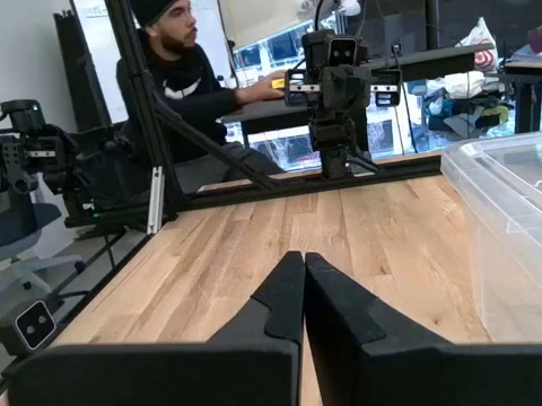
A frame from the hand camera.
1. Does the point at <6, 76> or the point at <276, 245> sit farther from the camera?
The point at <6, 76>
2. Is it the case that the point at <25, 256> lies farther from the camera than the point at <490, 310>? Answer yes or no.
Yes
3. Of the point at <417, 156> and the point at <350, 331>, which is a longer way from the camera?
The point at <417, 156>
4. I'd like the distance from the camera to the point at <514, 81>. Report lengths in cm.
237.0 centimetres
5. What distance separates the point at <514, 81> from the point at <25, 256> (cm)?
354.5 centimetres
